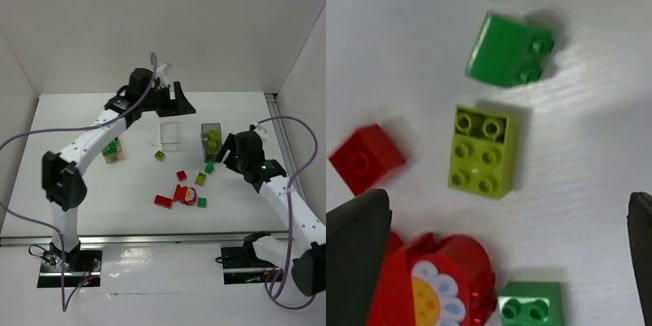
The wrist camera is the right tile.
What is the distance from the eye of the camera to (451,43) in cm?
27.7

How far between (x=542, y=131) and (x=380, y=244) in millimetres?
141

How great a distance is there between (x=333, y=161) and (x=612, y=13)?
183 millimetres

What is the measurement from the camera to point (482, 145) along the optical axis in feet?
0.861

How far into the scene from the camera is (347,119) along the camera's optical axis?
0.317 m

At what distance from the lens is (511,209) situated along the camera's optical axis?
0.285 metres

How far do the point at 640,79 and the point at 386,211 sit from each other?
148 millimetres

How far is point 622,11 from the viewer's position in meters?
0.236

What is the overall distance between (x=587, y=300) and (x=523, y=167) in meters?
0.084

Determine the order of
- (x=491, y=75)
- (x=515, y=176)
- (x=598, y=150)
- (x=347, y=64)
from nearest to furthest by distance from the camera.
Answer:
(x=491, y=75), (x=598, y=150), (x=515, y=176), (x=347, y=64)

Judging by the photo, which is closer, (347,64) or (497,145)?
(497,145)

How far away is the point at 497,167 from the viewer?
0.262m

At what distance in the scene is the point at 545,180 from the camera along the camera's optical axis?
273 millimetres

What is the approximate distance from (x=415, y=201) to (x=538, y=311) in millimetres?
101

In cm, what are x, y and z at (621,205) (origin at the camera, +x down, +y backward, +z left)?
(2.3, -25.9, -7.1)

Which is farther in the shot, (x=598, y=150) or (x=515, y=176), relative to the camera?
(x=515, y=176)

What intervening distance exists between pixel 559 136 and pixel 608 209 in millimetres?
47

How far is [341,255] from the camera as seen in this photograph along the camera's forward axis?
117 mm

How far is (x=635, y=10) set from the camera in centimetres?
23.4

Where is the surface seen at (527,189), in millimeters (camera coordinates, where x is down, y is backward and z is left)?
(15, -278, -22)

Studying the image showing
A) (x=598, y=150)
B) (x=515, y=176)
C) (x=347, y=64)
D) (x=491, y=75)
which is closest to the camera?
(x=491, y=75)

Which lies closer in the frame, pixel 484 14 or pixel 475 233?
pixel 484 14

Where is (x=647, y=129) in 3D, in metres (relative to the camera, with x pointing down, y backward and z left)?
(-0.017, -0.244, -0.081)
